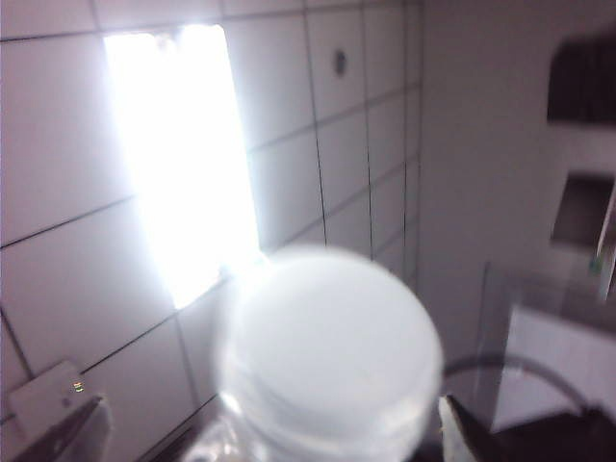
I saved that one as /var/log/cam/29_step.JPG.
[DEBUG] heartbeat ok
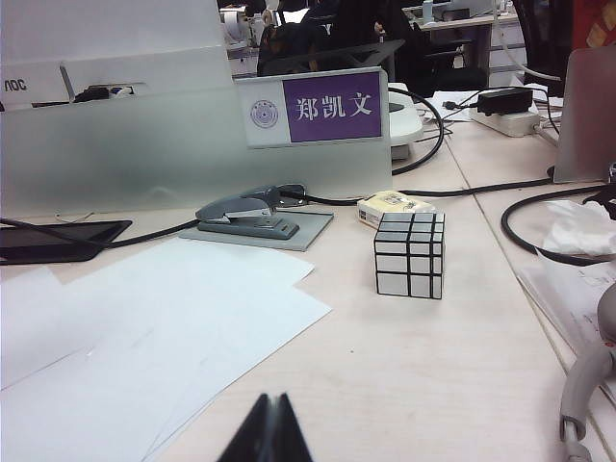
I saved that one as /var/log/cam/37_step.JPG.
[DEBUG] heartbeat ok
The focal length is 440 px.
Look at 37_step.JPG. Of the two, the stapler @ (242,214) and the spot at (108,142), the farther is the spot at (108,142).
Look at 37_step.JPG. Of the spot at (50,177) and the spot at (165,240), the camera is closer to the spot at (165,240).
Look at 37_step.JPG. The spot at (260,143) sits 0.59 meters from the camera.
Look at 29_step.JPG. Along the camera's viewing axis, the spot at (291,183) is 2.56 meters out.
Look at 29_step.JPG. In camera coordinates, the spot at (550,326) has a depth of 3.35 meters.
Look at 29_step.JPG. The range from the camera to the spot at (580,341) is 3.22 meters.
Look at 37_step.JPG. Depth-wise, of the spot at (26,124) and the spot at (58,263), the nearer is the spot at (58,263).
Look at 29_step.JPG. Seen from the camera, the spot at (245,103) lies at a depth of 2.19 meters.
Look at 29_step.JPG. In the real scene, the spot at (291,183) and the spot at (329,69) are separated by 0.75 meters, point to point.
